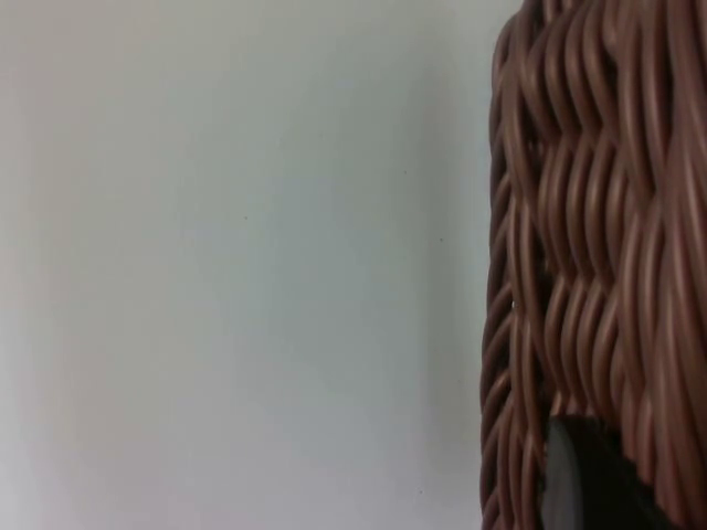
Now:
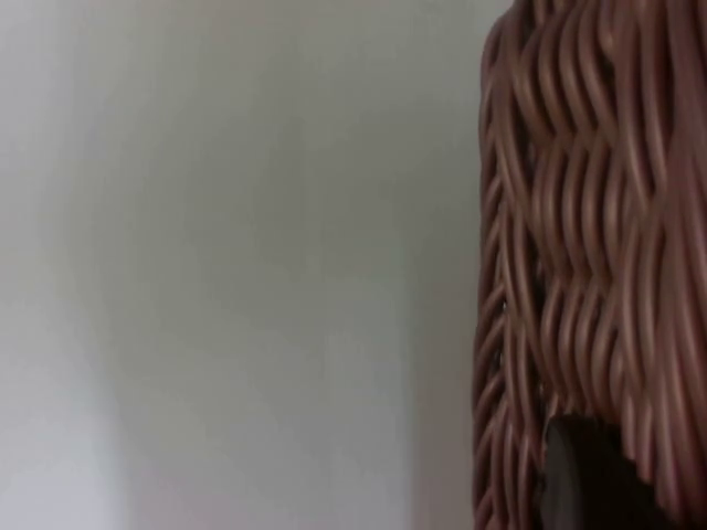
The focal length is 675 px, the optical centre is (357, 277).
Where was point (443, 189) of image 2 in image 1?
[434, 94]
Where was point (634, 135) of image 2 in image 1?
moved
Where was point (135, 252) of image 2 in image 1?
[259, 77]
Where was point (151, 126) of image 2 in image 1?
[274, 21]
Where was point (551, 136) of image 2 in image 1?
moved
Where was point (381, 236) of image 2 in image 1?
[392, 109]
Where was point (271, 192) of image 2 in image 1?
[330, 68]
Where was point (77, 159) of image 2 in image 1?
[239, 28]
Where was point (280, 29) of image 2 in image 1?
out of view
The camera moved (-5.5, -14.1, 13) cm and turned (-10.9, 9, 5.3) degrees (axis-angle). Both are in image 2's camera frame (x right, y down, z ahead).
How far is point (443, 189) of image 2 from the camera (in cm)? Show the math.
In image 1: (434, 94)
Lens distortion: small
With the camera's turn undone = (434, 94) rotated by (10.9, -9, -5.3) degrees = (305, -54)
Disparity in y = -54 − 189 = -243 px
Pixels from centre = -54 − 277 = -331 px
Depth = (focal length × move down − pixels from centre × move ahead) ÷ disparity = (675 × (-14.1) − (-331) × 13) ÷ (-243) = (-9517.5 − (-4303)) ÷ (-243) = -5214.5 ÷ (-243) = 21.5 cm
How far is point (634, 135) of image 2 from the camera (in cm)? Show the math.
In image 1: it moved, so can't triangulate
Depth by eye ≈ 10.3 cm
